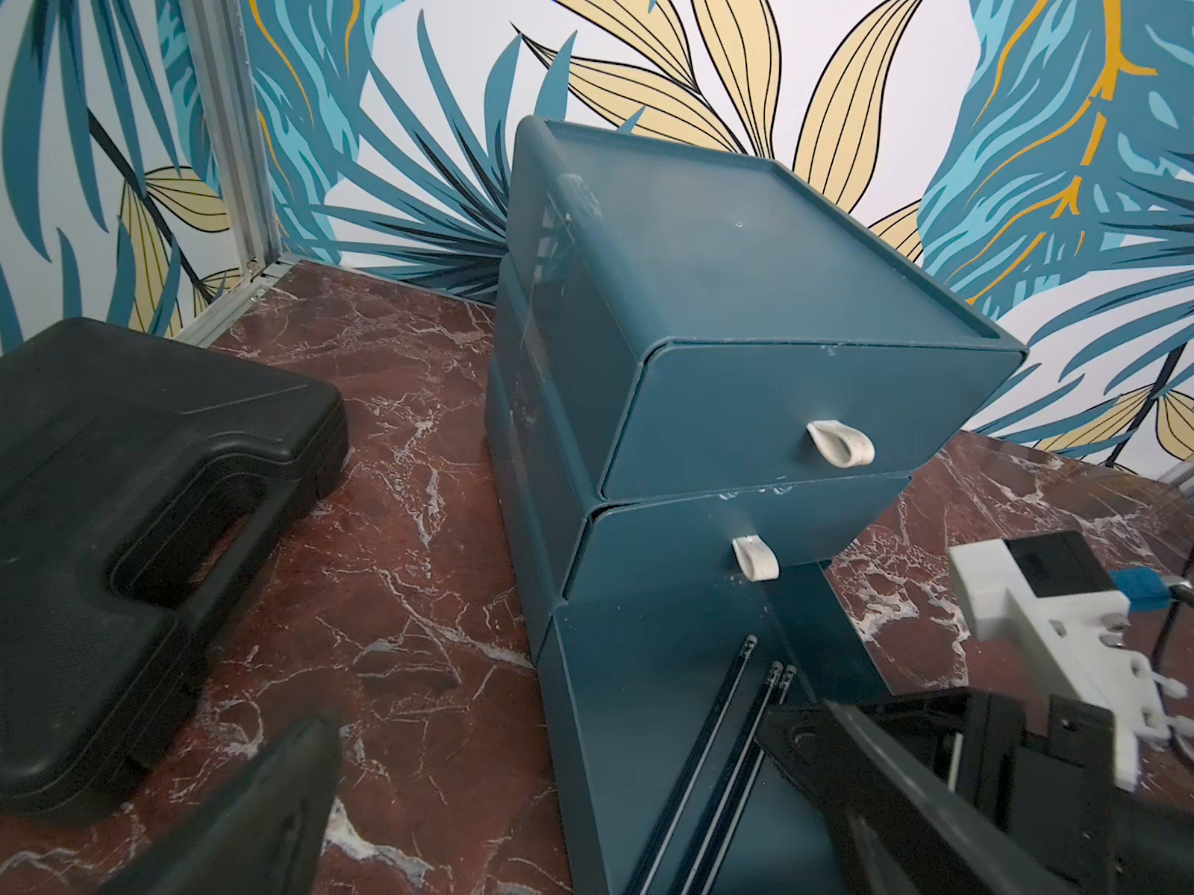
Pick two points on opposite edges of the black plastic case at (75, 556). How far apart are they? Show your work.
Physical size ≈ 25.1 cm
Edges: (9, 812), (133, 332)
Size in pixels = √((133 − 9)² + (812 − 332)²) = 496 px
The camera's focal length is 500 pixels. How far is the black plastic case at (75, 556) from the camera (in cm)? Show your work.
Depth = focal length × physical size ÷ size in pixels = 500 × 25.1 ÷ 496 = 25.3 cm
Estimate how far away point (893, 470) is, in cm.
25.5
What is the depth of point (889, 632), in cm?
38.5
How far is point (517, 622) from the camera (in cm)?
32.4
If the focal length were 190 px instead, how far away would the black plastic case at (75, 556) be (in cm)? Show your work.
Depth = focal length × physical size ÷ size in pixels = 190 × 25.1 ÷ 496 = 9.6 cm
